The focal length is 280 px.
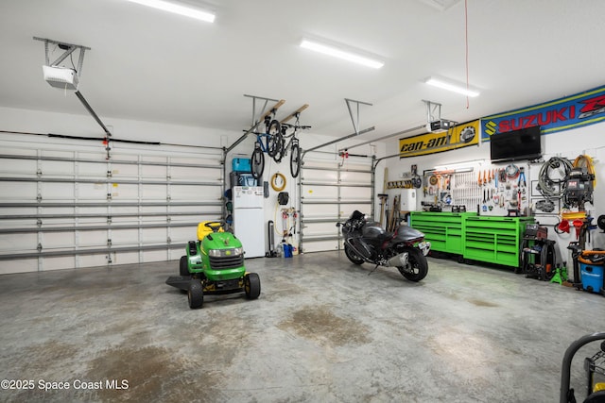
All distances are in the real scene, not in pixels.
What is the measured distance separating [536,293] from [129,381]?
5.12 metres

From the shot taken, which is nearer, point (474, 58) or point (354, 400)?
point (354, 400)

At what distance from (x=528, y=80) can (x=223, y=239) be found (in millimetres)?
5157

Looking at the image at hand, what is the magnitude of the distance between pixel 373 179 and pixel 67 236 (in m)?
7.73

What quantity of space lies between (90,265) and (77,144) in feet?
8.44

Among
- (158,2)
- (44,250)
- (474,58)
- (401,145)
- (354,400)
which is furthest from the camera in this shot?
(401,145)

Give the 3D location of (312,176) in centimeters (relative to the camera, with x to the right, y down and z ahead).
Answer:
(27, -68, 782)

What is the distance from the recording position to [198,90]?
4750mm

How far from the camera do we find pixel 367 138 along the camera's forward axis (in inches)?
324

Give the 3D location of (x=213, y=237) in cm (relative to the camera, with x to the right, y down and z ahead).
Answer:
(-122, 49, 390)

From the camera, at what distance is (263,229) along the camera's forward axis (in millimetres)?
6941

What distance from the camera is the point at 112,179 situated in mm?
6230

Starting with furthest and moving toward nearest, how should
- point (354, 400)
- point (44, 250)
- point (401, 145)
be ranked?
point (401, 145), point (44, 250), point (354, 400)

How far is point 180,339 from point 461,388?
7.99 ft

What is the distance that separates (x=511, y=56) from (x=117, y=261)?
25.9ft

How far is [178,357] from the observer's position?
95.9 inches

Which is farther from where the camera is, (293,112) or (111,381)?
(293,112)

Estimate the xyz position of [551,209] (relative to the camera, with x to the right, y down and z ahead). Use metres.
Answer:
(4.57, 0.16, 5.22)

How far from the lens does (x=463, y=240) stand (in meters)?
6.20

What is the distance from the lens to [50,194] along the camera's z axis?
5.80m

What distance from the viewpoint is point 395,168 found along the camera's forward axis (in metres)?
8.57

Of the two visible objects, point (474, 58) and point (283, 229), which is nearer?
point (474, 58)

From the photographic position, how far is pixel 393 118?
20.9 feet
